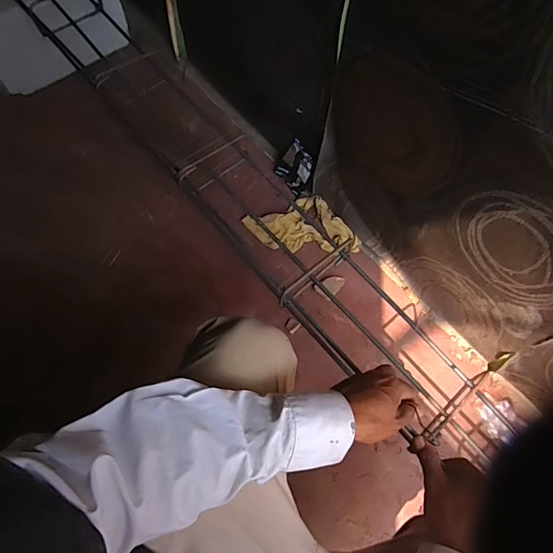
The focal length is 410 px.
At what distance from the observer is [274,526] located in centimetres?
41.9

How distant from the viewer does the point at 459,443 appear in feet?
2.54

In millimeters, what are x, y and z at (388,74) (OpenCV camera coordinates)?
(160, -290, 593)

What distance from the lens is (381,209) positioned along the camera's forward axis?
0.82 metres

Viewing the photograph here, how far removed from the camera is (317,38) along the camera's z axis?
679 mm

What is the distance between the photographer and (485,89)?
19.51 inches

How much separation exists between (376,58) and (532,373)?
1.963ft

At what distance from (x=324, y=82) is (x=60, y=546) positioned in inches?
28.60

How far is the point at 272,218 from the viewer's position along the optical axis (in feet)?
3.07

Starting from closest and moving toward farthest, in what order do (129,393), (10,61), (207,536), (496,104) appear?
1. (129,393)
2. (207,536)
3. (496,104)
4. (10,61)

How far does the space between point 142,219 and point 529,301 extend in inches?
30.65

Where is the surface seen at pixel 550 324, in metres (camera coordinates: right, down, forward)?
(0.421, 0.074, 0.636)

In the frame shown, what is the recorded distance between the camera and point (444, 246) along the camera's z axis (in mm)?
729

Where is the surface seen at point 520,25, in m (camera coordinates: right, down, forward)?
(0.250, -0.257, 0.424)

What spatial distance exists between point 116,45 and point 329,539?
117.6cm

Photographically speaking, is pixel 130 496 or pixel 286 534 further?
pixel 286 534

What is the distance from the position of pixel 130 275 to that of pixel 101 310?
98mm

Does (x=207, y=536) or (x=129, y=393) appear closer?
(x=129, y=393)

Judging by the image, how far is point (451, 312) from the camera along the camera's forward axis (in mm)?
829

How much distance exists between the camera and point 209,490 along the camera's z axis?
35.6 centimetres

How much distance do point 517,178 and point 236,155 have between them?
17.82 inches

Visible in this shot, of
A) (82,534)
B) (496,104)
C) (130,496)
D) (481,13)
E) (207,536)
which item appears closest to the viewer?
(82,534)

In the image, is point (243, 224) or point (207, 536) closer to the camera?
point (207, 536)
